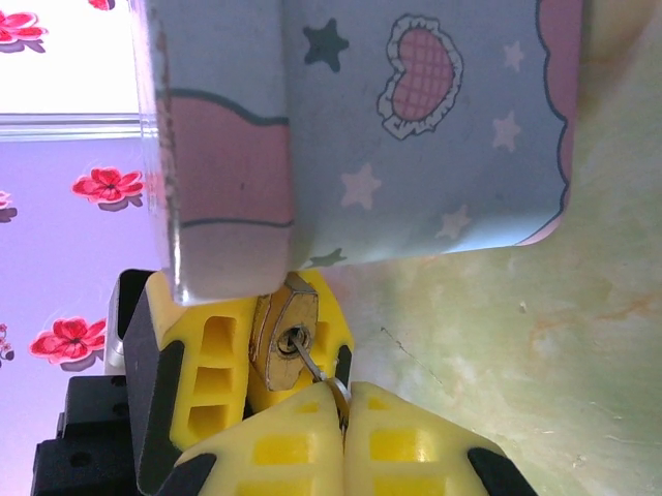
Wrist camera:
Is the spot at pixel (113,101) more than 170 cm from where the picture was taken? no
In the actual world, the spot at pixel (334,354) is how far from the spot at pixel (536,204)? 7.6 cm
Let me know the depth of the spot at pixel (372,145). 6.4 cm
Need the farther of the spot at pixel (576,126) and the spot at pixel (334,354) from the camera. the spot at pixel (334,354)
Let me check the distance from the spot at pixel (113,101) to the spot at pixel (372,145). 79.6 cm
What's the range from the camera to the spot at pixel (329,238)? 6.7 cm
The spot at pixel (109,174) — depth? 73.5 cm
